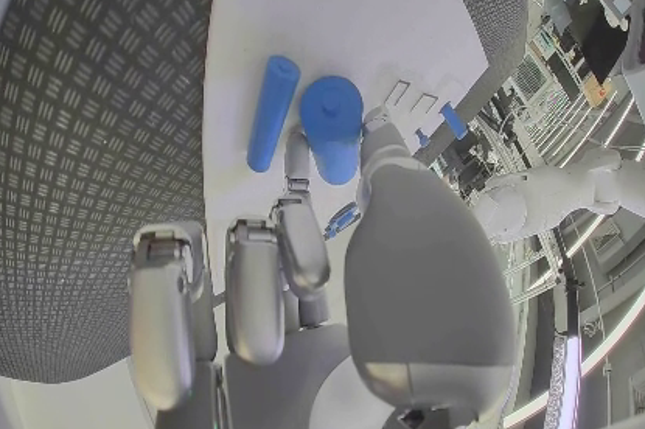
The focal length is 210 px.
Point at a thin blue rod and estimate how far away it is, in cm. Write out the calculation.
Position in the image: (272, 111)
Edge pixels: (257, 171), (286, 58)
Size in pixels = sqrt((286 - 257)^2 + (171 - 58)^2) = 117 px
True size: about 5.0 cm
Distance = focal length * true size / size in pixels = 210 * 5.0 / 117 = 9.0 cm
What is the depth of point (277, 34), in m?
0.075
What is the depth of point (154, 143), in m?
0.074
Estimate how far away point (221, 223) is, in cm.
15.7
